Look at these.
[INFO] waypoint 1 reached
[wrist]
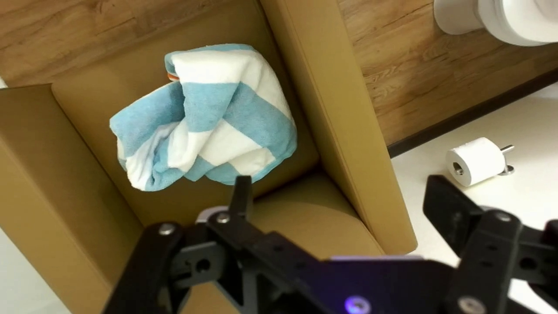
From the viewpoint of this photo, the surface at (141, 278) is 8.6 cm away.
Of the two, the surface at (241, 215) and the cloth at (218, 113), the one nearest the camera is the surface at (241, 215).
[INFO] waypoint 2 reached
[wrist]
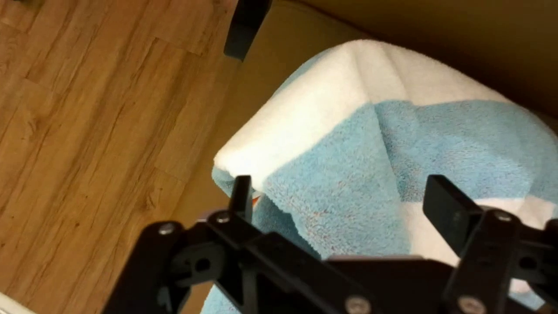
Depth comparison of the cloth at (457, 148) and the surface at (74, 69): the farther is the surface at (74, 69).
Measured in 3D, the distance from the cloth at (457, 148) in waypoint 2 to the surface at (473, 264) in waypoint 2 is 23.7 cm.
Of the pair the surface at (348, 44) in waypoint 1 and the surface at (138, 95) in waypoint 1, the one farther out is the surface at (138, 95) in waypoint 1.
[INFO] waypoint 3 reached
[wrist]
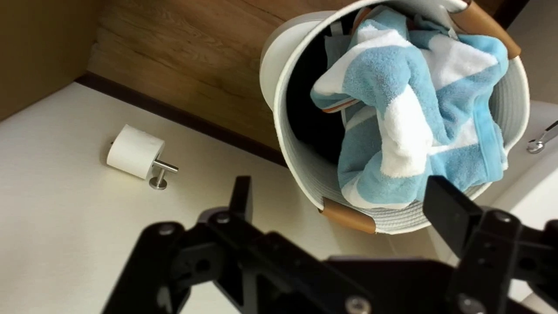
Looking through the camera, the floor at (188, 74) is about 126.4 cm away.
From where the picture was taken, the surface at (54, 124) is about 91.5 cm away.
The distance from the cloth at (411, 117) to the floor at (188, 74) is 107.0 cm.
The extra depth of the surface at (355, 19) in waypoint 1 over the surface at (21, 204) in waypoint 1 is 67.2 cm.
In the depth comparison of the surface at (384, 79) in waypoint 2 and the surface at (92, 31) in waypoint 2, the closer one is the surface at (384, 79) in waypoint 2.
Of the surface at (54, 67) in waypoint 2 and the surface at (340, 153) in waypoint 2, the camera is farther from the surface at (54, 67) in waypoint 2.
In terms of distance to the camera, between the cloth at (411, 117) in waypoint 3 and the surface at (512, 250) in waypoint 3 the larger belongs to the cloth at (411, 117) in waypoint 3.
